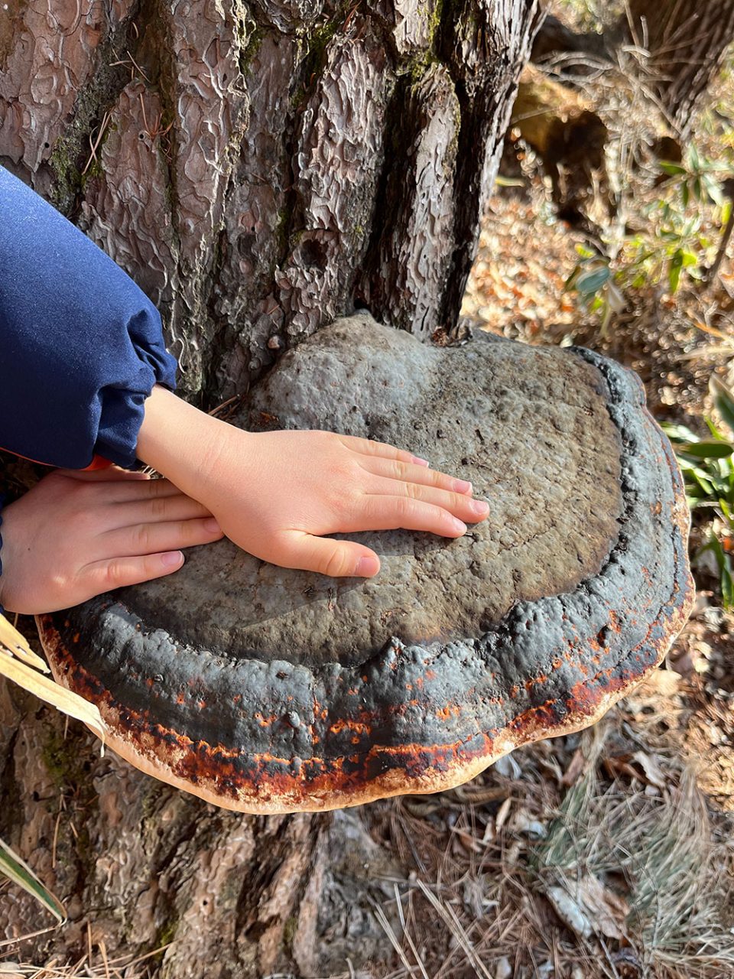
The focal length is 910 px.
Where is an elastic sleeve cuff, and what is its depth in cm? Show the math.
Location: (133, 397)
Endpoints: (110, 461), (157, 328)
Size in the image = √((157 − 110)² + (461 − 328)²) = 141 px
True size ≈ 5.5 cm
Distance from the camera = focal length × true size ÷ size in the image = 910 × 5.5 ÷ 141 = 35.5 cm
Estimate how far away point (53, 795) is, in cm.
45.8
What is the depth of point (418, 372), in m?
0.41
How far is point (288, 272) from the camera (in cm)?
41.3
